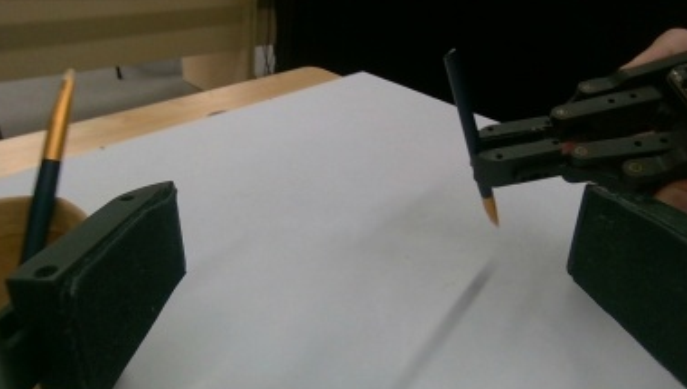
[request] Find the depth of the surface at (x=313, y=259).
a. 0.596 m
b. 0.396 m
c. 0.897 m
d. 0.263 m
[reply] d.
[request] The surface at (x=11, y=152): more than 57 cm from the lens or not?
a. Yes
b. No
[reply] b.
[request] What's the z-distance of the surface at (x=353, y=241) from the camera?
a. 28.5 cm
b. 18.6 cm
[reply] a.
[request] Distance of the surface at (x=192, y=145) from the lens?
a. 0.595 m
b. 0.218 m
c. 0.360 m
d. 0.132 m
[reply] c.
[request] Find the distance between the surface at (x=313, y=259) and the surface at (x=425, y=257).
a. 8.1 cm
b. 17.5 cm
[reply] a.
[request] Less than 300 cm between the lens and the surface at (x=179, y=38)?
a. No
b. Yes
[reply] b.
